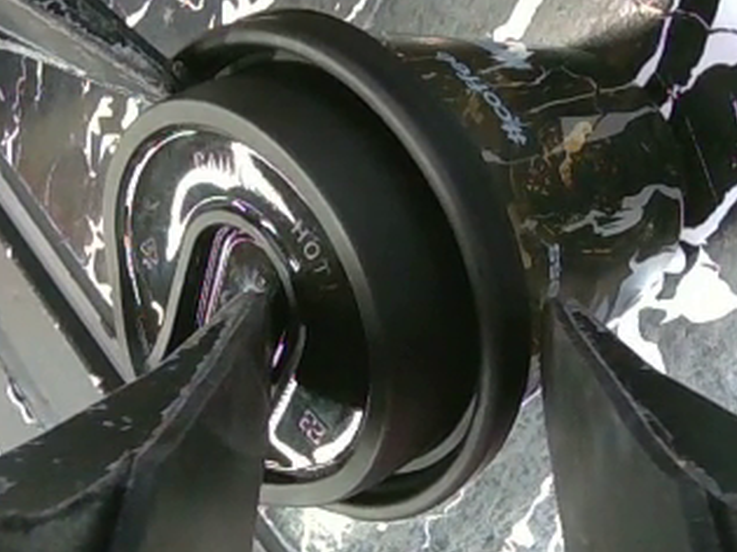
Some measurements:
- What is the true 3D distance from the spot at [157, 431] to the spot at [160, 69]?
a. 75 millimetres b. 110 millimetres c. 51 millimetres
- a
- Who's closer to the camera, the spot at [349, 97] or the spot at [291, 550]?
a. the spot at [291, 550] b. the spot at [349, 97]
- b
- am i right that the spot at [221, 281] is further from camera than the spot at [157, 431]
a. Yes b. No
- a
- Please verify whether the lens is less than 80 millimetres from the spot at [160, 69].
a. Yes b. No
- b
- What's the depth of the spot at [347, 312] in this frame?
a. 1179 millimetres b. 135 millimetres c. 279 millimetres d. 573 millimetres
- b
